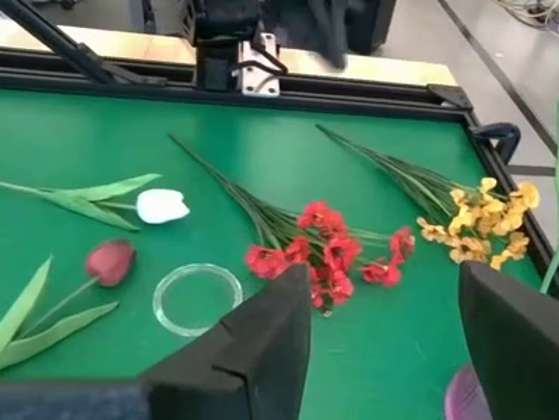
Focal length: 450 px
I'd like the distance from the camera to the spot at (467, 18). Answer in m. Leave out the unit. 3.322
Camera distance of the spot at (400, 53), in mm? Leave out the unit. 2777
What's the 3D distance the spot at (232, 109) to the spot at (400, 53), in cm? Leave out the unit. 244.2
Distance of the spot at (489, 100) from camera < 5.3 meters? yes
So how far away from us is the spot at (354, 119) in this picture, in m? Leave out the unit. 0.652
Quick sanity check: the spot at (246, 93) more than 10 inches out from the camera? yes
